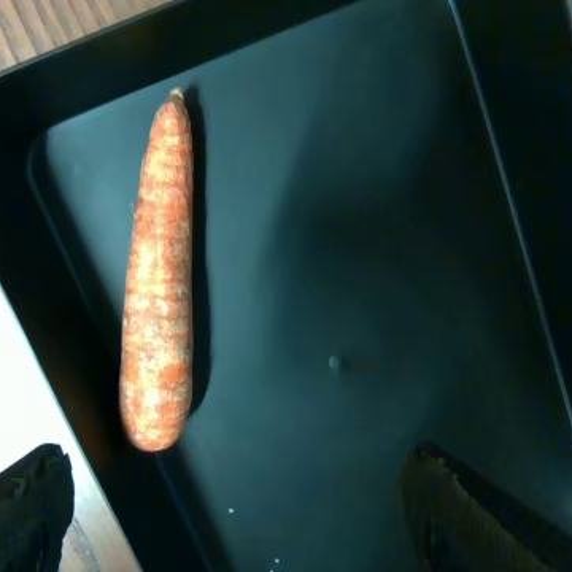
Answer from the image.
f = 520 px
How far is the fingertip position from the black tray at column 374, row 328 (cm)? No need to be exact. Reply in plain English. The black tray at column 374, row 328 is located 13 cm from the end effector's fingertips.
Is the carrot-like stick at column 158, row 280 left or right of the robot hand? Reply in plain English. In the photo, the carrot-like stick at column 158, row 280 is found to the left of the gripper.
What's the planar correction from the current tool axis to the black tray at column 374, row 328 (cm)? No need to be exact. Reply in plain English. Aligning the claw with the black tray at column 374, row 328 in the gripper's frame takes 6 cm to the right and 3 cm down.
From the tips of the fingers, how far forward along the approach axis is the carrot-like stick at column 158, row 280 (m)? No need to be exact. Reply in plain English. The carrot-like stick at column 158, row 280 lies ahead of the gripper tips, along the gripper axis, by 0.09 m.
